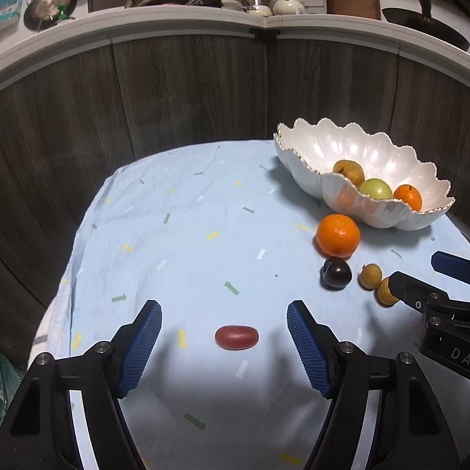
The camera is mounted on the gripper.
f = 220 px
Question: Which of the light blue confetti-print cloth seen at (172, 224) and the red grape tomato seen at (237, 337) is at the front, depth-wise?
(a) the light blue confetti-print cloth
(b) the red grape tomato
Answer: (b)

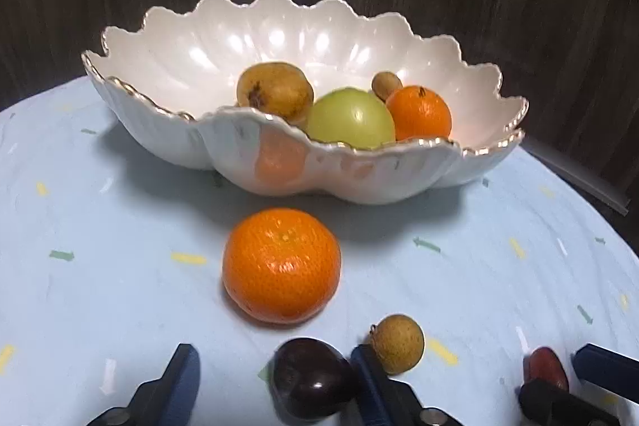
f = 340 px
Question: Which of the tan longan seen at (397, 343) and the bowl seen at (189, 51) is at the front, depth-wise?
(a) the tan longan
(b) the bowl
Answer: (a)

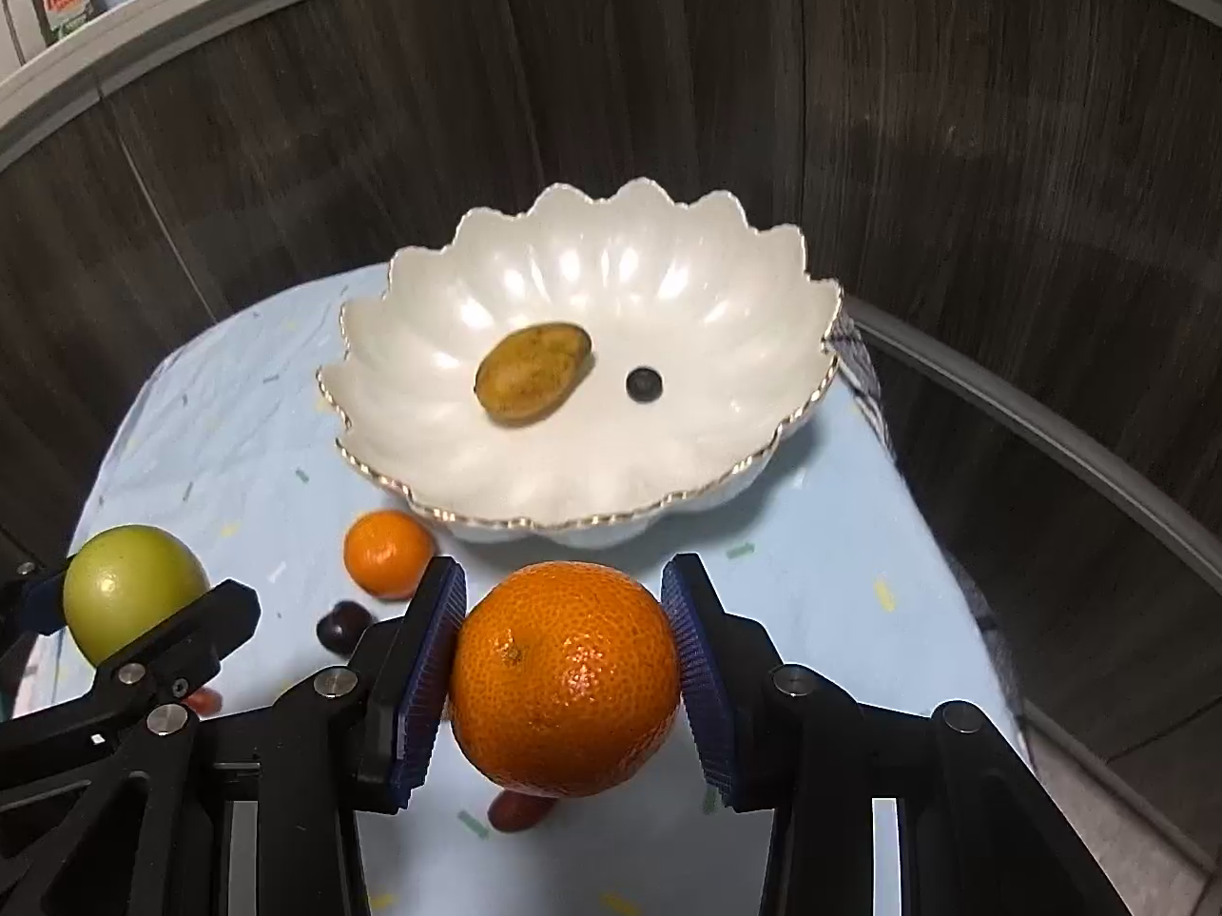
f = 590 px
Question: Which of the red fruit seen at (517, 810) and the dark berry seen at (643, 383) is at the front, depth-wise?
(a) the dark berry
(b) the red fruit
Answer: (b)

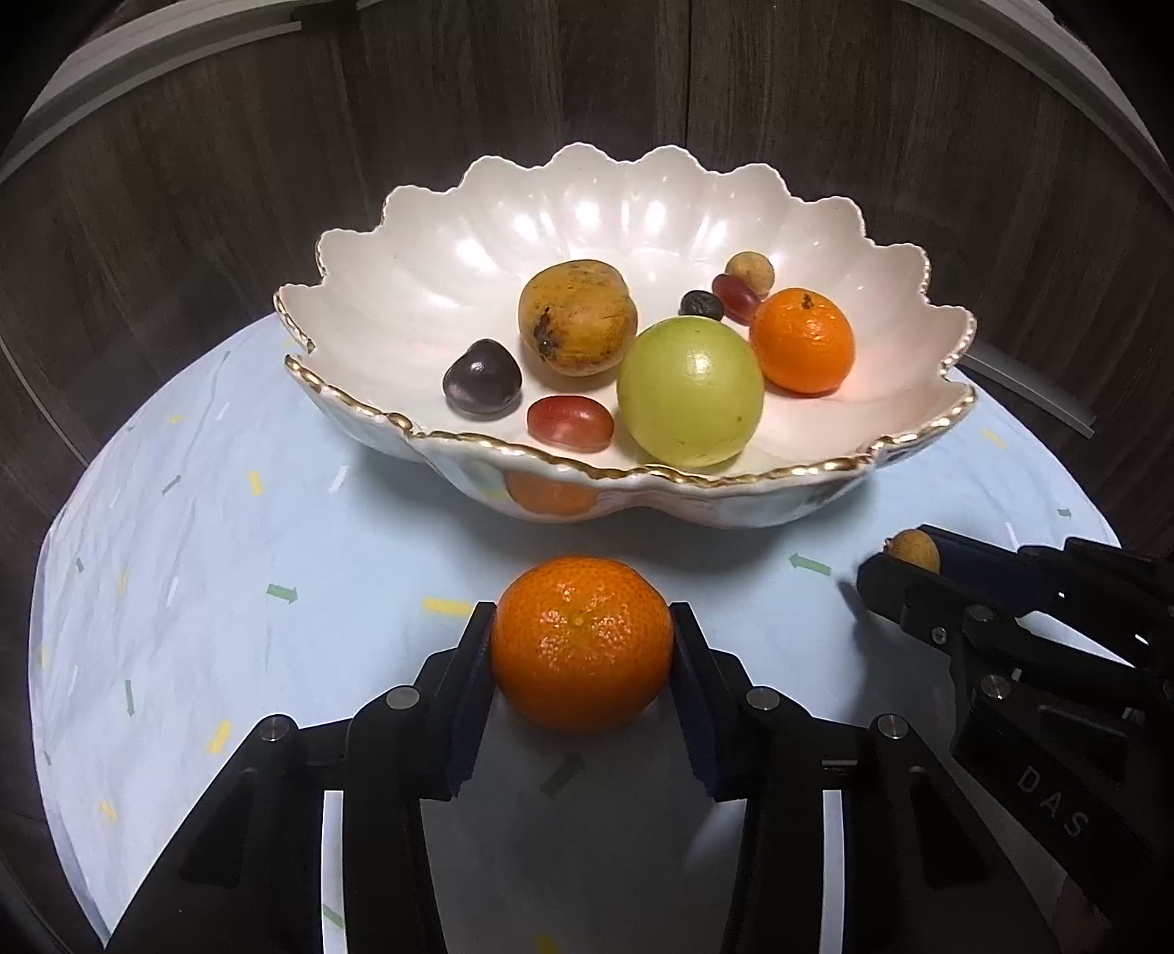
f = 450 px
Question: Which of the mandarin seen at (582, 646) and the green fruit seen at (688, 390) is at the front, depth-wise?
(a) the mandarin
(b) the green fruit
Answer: (a)

